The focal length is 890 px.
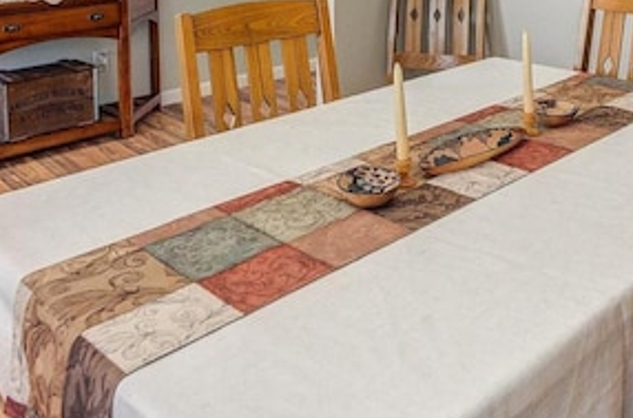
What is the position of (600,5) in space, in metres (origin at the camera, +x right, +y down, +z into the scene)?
(0.83, -0.59, 2.50)

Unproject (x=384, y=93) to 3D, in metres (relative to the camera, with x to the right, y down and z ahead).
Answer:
(0.17, -0.28, 2.19)

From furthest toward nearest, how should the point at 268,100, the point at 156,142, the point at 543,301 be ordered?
1. the point at 156,142
2. the point at 268,100
3. the point at 543,301

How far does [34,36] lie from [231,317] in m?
3.35

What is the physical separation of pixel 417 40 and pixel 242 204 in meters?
2.24

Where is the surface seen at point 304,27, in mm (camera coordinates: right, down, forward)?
(-27, -466, 2313)

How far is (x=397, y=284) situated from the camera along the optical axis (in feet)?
4.07

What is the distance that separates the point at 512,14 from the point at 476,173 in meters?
2.02

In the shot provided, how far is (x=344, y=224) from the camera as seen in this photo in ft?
4.77

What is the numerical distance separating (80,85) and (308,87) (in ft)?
8.04

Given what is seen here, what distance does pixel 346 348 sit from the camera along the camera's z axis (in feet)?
3.57

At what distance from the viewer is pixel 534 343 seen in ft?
3.49

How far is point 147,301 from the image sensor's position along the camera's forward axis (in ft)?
4.03

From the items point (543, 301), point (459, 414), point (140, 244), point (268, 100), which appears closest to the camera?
point (459, 414)

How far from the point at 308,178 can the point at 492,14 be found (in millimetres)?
2141

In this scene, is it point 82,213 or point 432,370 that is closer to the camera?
point 432,370

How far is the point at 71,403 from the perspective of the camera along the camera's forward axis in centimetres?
113

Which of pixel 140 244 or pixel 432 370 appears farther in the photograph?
pixel 140 244

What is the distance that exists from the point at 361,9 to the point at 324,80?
1287mm

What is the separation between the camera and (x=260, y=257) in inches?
53.0

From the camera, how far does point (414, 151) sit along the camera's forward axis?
71.0 inches

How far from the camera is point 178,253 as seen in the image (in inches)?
54.1

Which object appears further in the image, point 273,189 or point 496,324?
point 273,189
